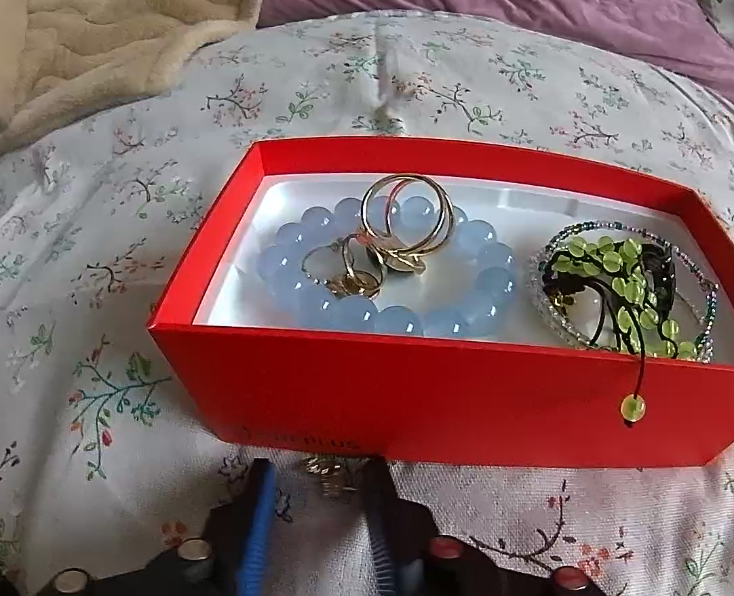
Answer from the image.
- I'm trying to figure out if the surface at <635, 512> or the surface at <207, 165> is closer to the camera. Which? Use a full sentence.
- Between the surface at <635, 512> and the surface at <207, 165>, the one more in the foreground is the surface at <635, 512>.
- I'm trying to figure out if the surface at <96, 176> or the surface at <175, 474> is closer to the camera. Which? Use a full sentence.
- Between the surface at <96, 176> and the surface at <175, 474>, the one more in the foreground is the surface at <175, 474>.
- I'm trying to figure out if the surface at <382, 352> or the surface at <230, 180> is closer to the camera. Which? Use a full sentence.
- Between the surface at <382, 352> and the surface at <230, 180>, the one more in the foreground is the surface at <382, 352>.
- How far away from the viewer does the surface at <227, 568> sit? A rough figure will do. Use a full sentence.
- The depth of the surface at <227, 568> is 0.06 m.
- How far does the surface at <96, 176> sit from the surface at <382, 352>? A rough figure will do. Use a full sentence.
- Measured in 3D, the distance from the surface at <382, 352> to the surface at <96, 176> is 0.33 m.
